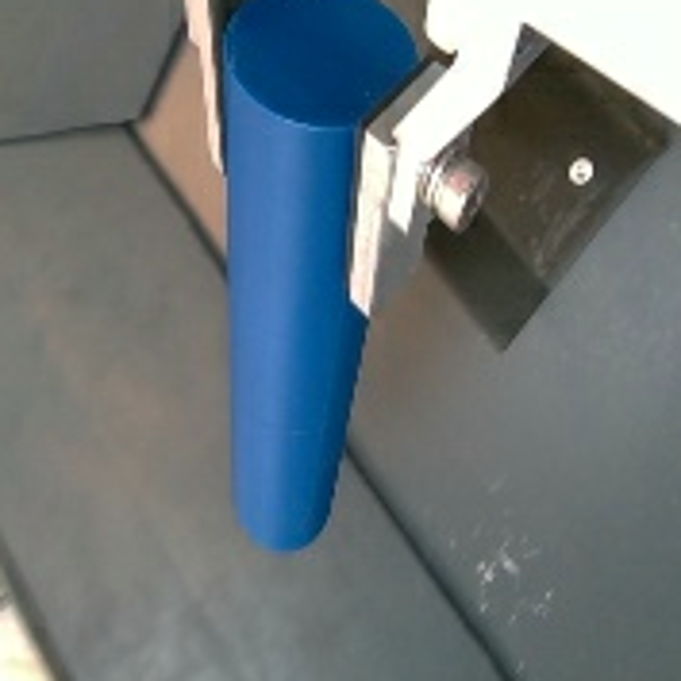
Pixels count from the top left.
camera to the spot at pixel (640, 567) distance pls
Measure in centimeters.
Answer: About 34.9 cm.
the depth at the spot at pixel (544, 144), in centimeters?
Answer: About 32.9 cm.
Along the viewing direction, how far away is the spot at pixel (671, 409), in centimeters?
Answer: About 33.1 cm.
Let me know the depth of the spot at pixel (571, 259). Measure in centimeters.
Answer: About 33.4 cm.
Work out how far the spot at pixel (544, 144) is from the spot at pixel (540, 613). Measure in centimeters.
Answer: About 20.8 cm.
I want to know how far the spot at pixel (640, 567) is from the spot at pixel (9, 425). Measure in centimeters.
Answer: About 39.1 cm.
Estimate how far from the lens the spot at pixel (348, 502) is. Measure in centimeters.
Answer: About 39.8 cm.
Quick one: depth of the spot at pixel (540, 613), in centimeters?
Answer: About 37.7 cm.
